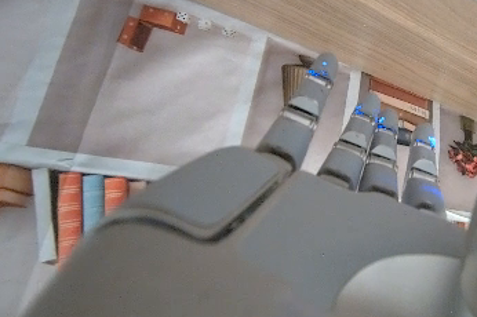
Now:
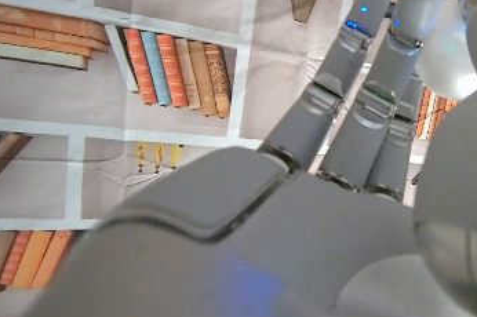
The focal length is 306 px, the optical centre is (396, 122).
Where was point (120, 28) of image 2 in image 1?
[55, 172]
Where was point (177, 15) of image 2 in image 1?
[139, 153]
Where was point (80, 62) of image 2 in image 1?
out of view
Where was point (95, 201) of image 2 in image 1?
out of view
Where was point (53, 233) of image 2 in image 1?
out of view
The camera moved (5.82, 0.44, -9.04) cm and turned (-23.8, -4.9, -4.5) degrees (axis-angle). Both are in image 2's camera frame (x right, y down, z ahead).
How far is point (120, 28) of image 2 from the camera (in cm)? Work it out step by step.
Same point in image 1: (55, 172)
Lens distortion: small, but non-square pixels can throw off triangulation
Depth ≈ 43.1 cm
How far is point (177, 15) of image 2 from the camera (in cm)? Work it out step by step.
Same point in image 1: (139, 153)
Lens distortion: small, but non-square pixels can throw off triangulation
Depth ≈ 45.1 cm
